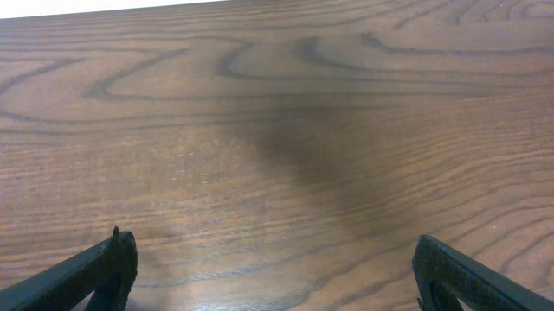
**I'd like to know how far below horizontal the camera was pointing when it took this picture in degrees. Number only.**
73

